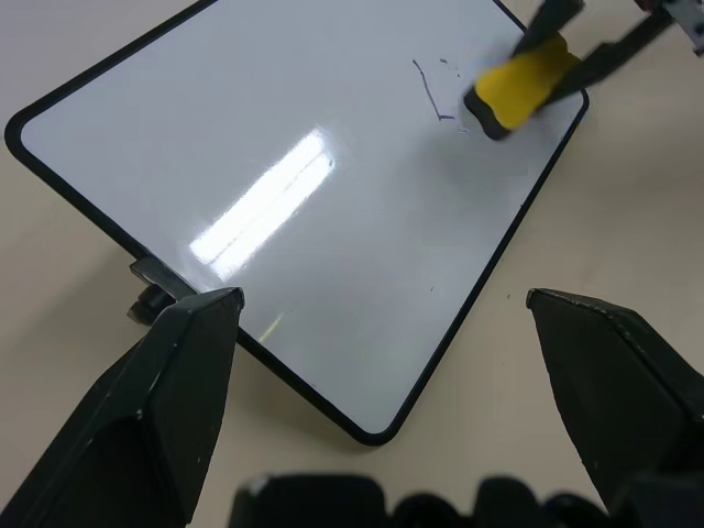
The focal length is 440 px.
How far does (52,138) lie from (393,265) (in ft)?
0.489

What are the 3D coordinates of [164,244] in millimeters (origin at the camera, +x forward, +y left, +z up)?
(170, 74, 8)

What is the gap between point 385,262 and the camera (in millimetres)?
206

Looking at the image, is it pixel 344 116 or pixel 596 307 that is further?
pixel 344 116

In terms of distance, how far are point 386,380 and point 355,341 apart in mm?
22

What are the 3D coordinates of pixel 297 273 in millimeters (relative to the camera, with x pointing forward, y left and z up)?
(188, 24, -3)

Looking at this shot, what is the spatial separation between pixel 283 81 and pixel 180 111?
5.2 centimetres

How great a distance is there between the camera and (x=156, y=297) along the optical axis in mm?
161

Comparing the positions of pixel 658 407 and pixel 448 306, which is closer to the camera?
pixel 658 407

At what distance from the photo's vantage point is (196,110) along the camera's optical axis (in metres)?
0.188

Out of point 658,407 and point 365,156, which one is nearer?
point 658,407

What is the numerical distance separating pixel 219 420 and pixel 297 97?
0.168 meters

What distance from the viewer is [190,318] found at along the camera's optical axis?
0.073m

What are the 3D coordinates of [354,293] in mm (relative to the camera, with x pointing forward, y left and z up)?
(196, -1, -12)

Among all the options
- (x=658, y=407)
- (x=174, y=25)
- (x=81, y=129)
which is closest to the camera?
(x=658, y=407)

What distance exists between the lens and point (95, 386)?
0.063 m

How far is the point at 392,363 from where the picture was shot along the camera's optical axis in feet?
0.640

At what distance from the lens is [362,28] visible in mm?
237

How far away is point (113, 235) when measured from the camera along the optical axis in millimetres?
164

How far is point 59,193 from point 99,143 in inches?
0.98

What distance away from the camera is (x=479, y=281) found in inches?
8.78

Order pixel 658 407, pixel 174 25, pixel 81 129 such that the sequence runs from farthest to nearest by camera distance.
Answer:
pixel 174 25 > pixel 81 129 > pixel 658 407
